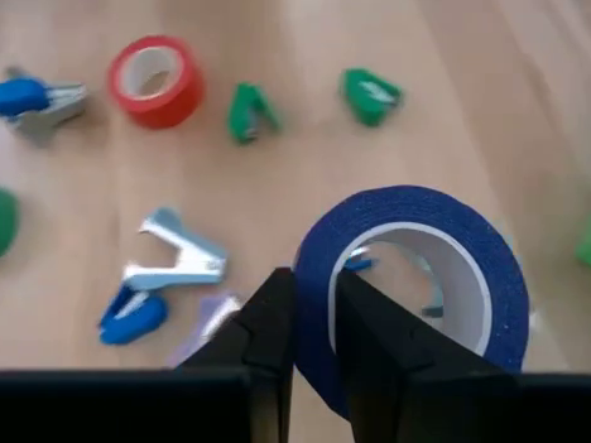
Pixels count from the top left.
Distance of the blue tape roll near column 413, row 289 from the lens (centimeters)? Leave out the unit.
23.3
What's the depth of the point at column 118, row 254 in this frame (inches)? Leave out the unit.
10.3
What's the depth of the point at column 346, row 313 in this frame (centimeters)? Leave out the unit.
8.7
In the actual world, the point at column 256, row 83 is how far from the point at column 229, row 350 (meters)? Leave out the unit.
0.254
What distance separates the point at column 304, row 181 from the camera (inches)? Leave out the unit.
10.3
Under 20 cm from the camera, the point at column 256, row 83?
no
